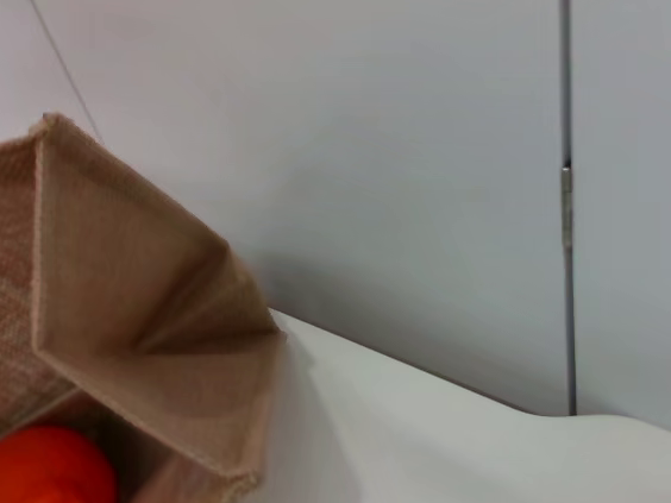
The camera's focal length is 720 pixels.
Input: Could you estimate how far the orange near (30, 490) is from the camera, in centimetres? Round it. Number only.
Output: 37
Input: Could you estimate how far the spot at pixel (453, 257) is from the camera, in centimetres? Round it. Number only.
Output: 39
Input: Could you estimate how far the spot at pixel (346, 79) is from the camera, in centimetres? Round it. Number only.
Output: 35
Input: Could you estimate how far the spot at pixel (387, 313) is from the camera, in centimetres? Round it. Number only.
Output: 47
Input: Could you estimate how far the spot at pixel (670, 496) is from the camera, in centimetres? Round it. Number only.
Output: 35
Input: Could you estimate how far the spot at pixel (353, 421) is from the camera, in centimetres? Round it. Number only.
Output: 42
